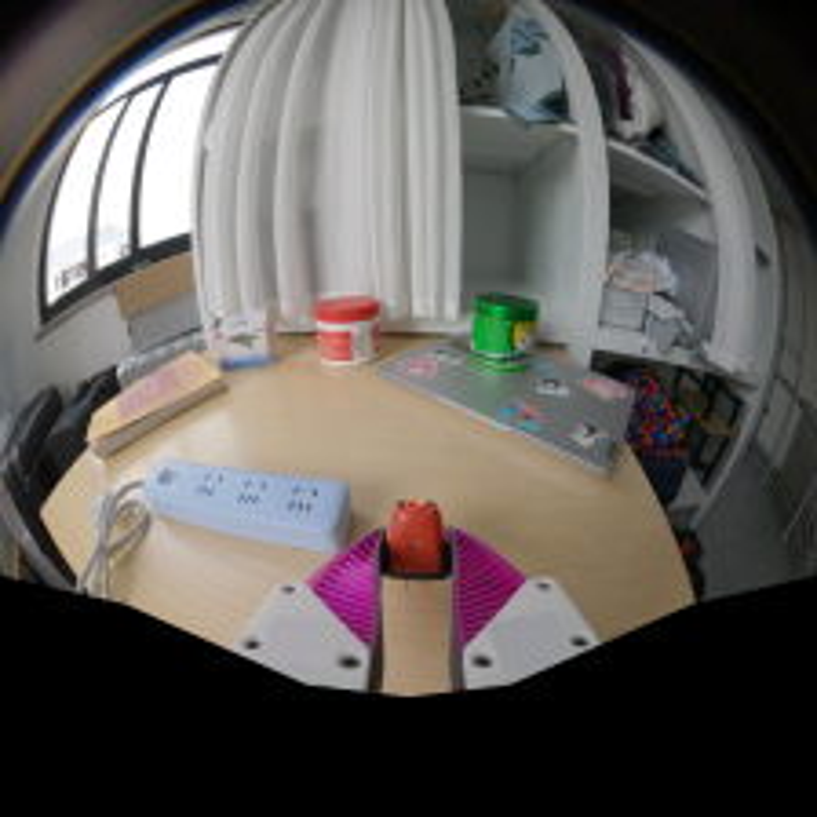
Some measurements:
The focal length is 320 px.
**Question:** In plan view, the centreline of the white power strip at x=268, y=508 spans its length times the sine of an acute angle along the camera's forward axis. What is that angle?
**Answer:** 3°.

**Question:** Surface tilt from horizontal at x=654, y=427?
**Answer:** 30°.

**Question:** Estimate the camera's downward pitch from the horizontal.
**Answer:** 32°.

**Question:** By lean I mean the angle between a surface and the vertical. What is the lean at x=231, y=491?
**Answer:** 88°.

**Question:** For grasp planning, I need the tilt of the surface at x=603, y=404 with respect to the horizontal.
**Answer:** 1°.

